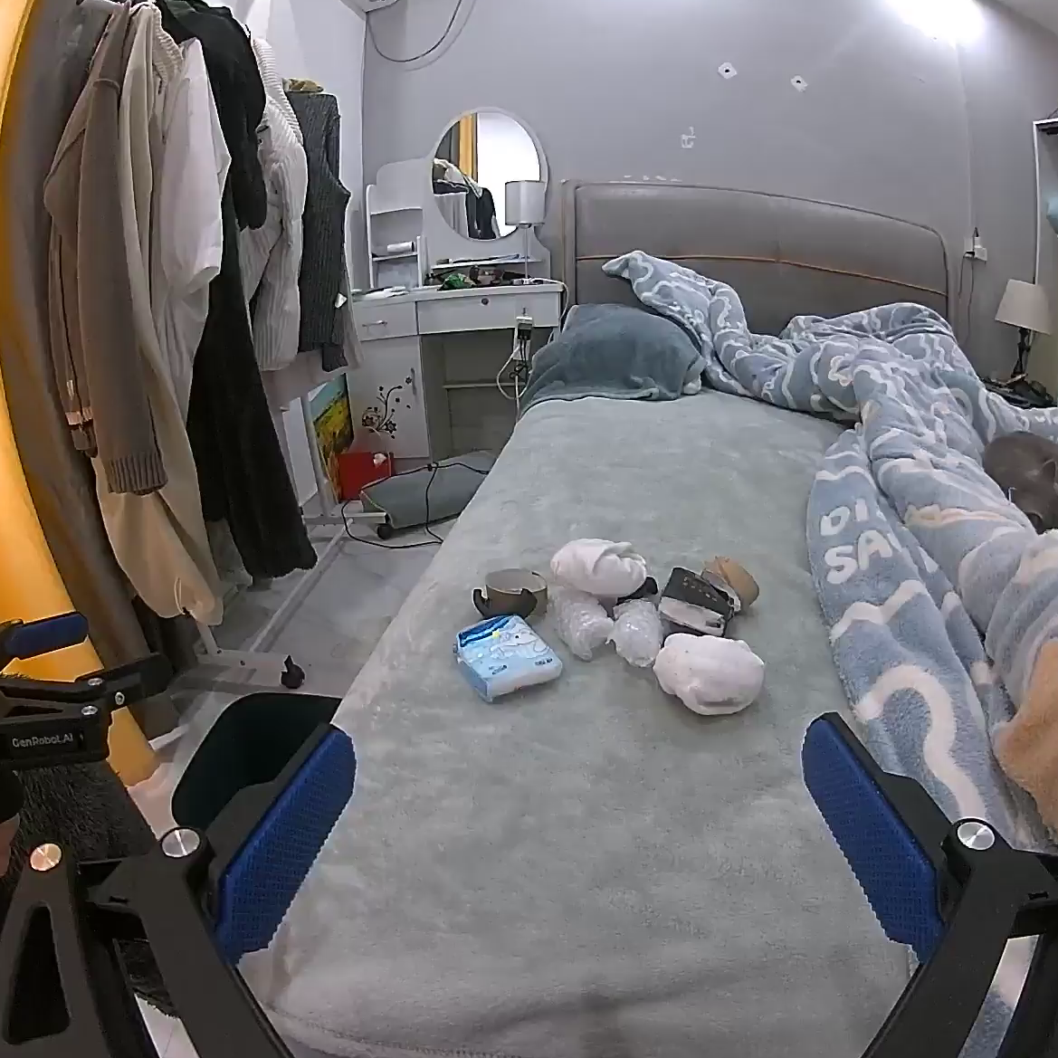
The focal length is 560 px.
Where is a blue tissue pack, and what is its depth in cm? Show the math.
Location: (508, 658)
Endpoints: (461, 670), (543, 641)
Span in the image = sqrt((543 - 461)^2 + (670 - 641)^2) = 87 px
Actual span: about 6.1 cm
Distance from the camera = focal length * actual span / span in the image = 560 * 6.1 / 87 = 39.3 cm
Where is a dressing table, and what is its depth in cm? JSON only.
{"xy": [462, 305], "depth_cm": 164.8}
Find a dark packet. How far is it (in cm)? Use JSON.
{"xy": [694, 602], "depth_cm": 40.9}
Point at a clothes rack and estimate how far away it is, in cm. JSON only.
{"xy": [251, 659], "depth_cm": 96.8}
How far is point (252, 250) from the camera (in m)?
0.876
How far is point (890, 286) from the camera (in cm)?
162.0
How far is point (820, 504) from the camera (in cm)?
56.4
